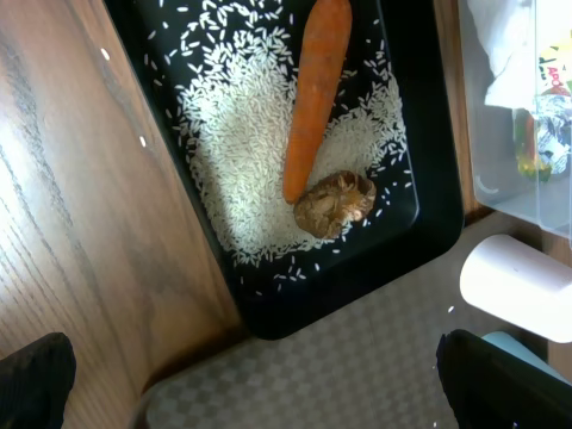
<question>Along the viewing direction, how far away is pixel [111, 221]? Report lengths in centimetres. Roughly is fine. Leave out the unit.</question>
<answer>25</answer>
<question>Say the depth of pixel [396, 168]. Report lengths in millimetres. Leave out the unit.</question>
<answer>318</answer>
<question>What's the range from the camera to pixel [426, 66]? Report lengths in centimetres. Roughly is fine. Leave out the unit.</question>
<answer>27</answer>
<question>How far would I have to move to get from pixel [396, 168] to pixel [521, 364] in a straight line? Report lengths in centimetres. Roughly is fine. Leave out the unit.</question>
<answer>25</answer>
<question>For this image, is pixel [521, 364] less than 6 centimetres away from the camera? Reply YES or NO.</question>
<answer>NO</answer>
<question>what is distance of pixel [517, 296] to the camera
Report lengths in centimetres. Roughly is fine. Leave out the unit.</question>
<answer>34</answer>
